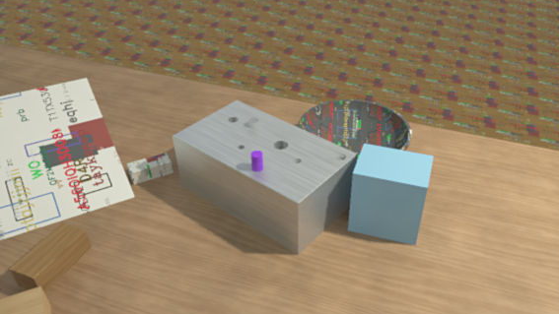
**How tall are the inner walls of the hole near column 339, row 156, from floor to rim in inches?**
0.2

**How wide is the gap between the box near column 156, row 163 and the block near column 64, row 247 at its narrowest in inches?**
4.3

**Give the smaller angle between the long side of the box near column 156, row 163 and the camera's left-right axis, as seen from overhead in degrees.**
27

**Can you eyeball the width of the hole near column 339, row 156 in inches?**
0.5

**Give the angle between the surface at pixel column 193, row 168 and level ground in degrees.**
90

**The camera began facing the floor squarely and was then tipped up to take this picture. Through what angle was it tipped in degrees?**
53

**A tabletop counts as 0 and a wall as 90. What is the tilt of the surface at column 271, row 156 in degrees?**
0

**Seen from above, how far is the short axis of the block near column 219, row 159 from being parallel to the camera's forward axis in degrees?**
41

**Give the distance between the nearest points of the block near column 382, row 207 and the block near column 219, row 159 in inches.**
0.2

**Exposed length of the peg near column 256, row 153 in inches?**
0.8

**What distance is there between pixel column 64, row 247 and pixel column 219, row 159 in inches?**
7.4

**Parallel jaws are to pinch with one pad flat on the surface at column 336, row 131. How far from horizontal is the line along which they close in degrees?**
55

